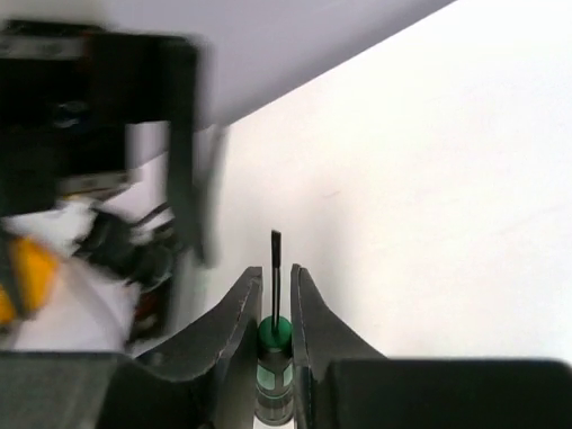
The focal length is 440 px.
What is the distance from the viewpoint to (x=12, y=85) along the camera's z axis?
0.223 metres

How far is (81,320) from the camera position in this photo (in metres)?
0.692

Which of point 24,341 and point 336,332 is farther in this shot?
point 24,341

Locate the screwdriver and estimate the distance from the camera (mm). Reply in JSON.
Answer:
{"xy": [274, 333], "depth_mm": 126}

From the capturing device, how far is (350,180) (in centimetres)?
53.5

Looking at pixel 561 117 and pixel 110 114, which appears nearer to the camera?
pixel 110 114

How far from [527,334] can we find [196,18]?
612 mm

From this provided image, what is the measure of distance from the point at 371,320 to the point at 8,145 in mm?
329

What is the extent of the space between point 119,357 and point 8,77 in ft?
0.776

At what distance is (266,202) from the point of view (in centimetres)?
60.2

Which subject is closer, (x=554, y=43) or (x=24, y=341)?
(x=554, y=43)

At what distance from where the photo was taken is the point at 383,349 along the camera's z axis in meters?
0.403

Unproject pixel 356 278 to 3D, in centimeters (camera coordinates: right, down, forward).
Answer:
(7.4, 6.7, 46.0)

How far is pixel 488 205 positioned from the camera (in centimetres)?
41.9

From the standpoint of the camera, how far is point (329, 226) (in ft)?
1.694

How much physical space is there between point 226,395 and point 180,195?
194 millimetres

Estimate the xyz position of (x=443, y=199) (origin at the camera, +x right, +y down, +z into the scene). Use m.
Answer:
(0.162, -0.015, 0.450)

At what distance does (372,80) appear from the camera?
60.8cm
